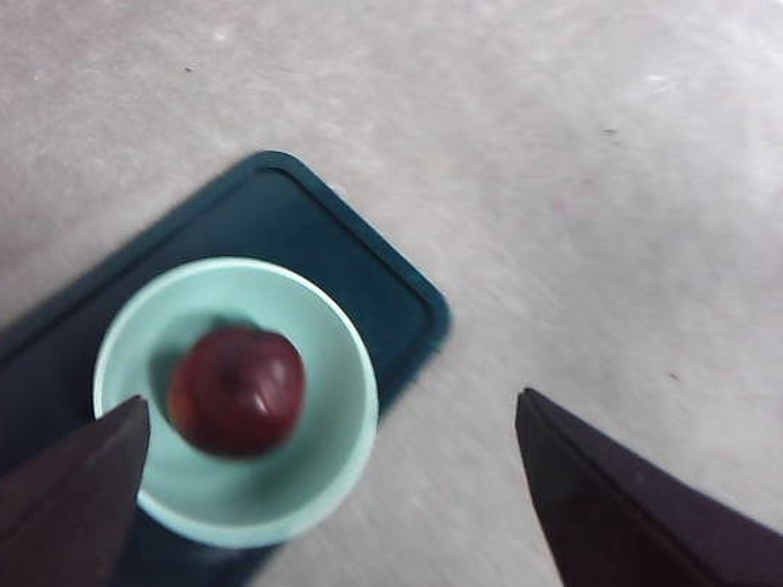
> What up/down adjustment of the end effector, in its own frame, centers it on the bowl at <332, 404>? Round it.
You'd move 4 in down.
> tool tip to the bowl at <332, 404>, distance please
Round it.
Something like 8 in.
